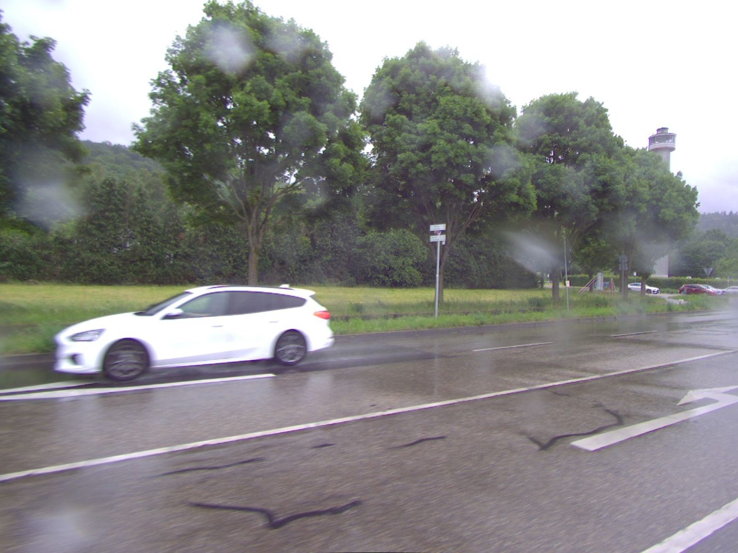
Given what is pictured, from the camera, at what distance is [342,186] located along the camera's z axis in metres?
19.0

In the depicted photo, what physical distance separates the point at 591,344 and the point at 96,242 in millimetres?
41292

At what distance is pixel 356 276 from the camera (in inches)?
2097

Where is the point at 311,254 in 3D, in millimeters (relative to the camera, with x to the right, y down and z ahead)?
(-6582, -2469, 52195)

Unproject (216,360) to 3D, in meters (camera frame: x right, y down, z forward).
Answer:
(-2.63, 1.39, 7.90)

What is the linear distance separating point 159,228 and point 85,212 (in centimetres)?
622

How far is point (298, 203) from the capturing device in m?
18.2

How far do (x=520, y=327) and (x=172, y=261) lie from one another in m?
37.0

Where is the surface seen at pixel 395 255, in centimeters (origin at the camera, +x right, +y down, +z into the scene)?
(333, -241, 5530)

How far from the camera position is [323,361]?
8.80 metres

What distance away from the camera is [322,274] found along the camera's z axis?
169ft

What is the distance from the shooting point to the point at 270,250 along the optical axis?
49616 mm

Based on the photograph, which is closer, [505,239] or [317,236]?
[505,239]

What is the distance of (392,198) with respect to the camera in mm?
20671

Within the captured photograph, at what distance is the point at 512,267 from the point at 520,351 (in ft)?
203

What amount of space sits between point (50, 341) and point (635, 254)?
41.8m

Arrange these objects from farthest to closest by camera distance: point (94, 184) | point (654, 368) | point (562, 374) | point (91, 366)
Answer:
point (94, 184) → point (91, 366) → point (654, 368) → point (562, 374)

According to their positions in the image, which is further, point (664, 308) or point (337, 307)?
point (664, 308)

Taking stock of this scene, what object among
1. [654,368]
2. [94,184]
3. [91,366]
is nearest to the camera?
[654,368]

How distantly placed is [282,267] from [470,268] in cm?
2687

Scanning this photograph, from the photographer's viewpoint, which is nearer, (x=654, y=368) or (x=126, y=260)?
(x=654, y=368)

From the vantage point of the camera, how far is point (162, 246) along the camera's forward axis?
43.1 m

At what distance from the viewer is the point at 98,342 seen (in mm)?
9813
